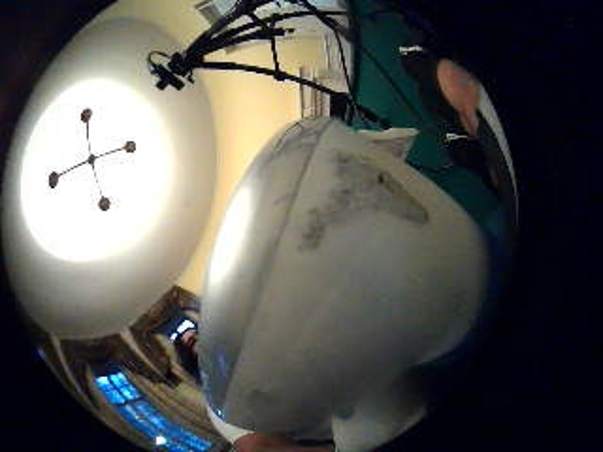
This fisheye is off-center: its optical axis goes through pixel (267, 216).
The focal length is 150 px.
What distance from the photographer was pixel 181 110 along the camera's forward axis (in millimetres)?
2415

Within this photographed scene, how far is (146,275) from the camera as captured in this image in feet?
7.302

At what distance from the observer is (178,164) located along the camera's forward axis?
2756mm

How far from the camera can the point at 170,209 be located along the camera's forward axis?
278.8 cm

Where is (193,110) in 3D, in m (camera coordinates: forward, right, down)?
(2.628, -1.690, -2.428)

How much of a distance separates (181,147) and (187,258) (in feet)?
8.476

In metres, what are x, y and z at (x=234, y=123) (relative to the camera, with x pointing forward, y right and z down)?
(2.846, -0.719, -2.056)

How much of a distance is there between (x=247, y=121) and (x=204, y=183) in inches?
71.18

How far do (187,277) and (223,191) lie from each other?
2.375m

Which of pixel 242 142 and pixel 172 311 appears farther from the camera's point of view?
pixel 242 142

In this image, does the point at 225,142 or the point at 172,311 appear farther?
the point at 225,142

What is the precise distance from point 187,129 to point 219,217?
7.615 feet

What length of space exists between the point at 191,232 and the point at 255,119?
2.940 m

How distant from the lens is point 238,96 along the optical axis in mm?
2501

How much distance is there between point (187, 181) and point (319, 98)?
10.254ft

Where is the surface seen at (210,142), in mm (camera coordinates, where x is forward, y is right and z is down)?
(3246, -1417, -1843)

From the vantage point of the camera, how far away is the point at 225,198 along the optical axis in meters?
3.801

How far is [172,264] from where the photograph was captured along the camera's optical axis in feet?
9.237

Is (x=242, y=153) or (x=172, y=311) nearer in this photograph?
(x=172, y=311)

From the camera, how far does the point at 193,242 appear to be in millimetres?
3329

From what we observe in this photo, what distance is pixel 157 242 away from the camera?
2.540 meters
